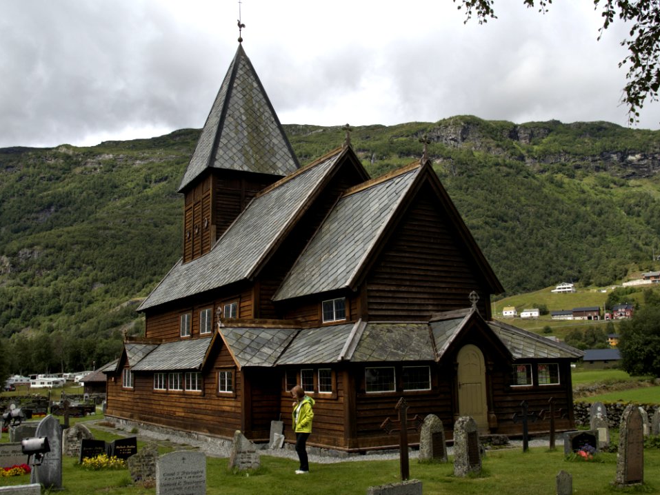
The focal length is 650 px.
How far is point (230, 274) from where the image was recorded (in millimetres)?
26420

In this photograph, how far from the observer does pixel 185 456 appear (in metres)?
11.2

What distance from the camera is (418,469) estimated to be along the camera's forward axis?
15.1m

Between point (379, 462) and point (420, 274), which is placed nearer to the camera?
point (379, 462)

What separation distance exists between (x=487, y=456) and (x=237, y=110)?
1001 inches

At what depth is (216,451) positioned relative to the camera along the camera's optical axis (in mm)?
21373

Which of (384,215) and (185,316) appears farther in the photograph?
(185,316)

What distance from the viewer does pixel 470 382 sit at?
20.8m

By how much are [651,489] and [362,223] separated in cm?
1346

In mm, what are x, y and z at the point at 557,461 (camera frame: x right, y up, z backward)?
(5698, -5362, -16206)

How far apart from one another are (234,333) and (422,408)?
6.87 m

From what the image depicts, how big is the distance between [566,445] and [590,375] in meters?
62.7

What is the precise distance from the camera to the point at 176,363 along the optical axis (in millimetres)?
26872

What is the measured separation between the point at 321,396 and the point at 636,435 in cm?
979

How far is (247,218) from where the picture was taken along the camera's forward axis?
32.6 metres

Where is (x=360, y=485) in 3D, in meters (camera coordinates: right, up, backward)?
(0.63, -4.95, -13.44)

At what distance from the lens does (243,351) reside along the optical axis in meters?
21.7

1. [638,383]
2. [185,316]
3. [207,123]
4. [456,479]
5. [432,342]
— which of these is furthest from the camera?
[638,383]

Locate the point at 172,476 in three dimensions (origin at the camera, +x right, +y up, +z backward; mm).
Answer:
(-2698, -3905, -11053)

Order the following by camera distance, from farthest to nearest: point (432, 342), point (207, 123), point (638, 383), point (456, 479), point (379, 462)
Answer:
point (638, 383), point (207, 123), point (432, 342), point (379, 462), point (456, 479)

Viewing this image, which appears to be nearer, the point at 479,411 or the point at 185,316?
the point at 479,411

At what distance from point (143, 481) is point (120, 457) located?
3510 mm

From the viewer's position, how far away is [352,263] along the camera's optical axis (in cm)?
2145
